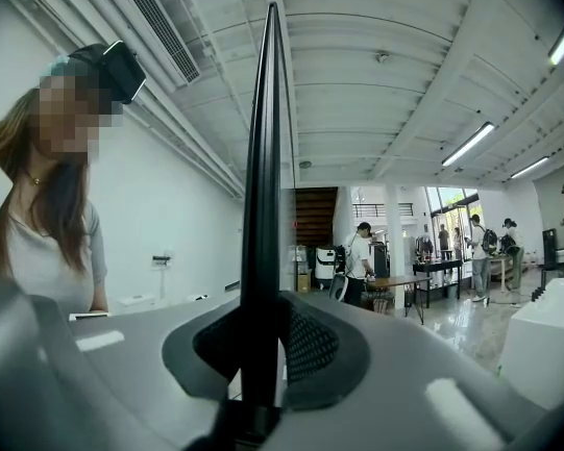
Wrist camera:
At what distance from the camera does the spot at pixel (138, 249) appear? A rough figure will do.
128 cm
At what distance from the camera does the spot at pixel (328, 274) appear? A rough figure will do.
337 cm
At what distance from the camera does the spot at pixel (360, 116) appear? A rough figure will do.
153 cm
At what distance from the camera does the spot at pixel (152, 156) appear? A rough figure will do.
142 cm
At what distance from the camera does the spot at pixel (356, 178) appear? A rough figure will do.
292 cm
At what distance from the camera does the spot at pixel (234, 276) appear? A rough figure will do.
348 cm
